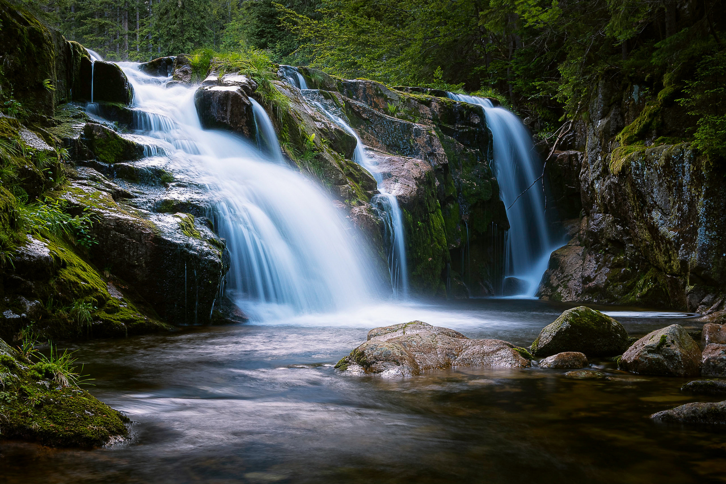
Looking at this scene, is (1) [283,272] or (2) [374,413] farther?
(1) [283,272]

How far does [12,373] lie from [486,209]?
14.0 meters

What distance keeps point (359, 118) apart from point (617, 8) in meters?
7.28

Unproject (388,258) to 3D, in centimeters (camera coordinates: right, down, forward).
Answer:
(62, 40, 1189)

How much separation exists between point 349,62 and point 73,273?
18.7m

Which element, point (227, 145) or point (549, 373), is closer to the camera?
point (549, 373)

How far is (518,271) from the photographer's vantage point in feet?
51.0

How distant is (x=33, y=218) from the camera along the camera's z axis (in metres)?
5.92

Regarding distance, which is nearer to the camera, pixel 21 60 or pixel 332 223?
pixel 21 60

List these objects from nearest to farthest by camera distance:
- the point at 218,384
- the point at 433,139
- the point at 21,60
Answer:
the point at 218,384
the point at 21,60
the point at 433,139

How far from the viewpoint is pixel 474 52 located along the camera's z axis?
20.9 metres

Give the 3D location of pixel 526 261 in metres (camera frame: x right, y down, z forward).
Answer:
(5.20, 0.62, 15.70)

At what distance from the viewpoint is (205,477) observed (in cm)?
249

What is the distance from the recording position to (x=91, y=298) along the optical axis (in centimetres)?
622

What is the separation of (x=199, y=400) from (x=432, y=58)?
18.8 meters

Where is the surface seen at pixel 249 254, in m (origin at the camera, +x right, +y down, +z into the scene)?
(-2.01, 0.22, 8.75)

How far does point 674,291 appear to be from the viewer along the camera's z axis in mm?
10211

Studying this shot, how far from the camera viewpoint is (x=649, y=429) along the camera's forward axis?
10.9 ft

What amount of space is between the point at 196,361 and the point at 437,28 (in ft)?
57.2

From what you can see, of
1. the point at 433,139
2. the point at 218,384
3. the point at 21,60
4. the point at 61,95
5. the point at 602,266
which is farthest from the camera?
the point at 433,139

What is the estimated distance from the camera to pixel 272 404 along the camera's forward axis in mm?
3879

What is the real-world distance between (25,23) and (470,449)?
912 centimetres

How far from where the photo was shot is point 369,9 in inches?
852
